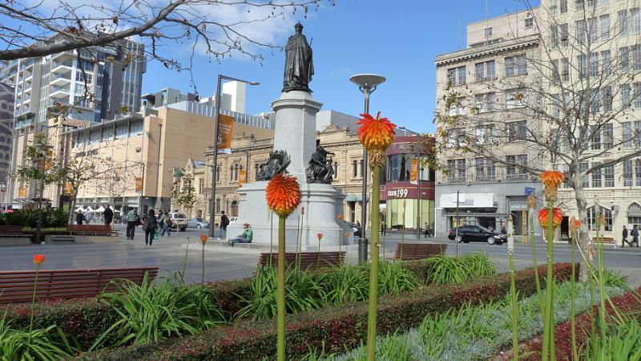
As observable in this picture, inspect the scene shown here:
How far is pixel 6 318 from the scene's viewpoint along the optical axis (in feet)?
15.3

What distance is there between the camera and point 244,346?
15.1ft

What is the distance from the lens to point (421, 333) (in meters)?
5.51

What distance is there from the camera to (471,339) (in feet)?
18.8

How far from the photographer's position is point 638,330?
3906 millimetres

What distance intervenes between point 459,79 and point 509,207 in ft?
44.0

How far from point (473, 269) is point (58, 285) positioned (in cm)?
789

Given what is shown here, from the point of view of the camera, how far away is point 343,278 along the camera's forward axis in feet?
24.9

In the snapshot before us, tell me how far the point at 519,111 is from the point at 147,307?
10625mm

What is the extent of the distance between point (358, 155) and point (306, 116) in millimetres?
41224

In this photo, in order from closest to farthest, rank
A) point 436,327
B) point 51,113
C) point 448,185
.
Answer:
point 436,327
point 51,113
point 448,185

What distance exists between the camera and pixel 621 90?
42.4ft

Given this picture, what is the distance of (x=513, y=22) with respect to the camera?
46.8 metres

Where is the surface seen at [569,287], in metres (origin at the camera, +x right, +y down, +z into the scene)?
(4.68, 2.01, 9.20)

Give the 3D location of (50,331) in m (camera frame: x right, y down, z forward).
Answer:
(-2.69, 1.51, 4.88)

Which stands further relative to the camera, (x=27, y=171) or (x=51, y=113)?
(x=27, y=171)

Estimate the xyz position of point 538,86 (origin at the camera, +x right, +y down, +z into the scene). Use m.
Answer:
(5.62, -2.43, 12.63)

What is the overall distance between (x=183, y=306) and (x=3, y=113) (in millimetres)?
23206

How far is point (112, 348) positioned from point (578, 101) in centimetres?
1107

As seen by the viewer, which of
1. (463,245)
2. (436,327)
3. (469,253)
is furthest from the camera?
(463,245)

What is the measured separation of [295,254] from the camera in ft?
30.1

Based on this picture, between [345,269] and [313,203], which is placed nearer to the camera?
[345,269]

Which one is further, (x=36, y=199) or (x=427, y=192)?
(x=427, y=192)
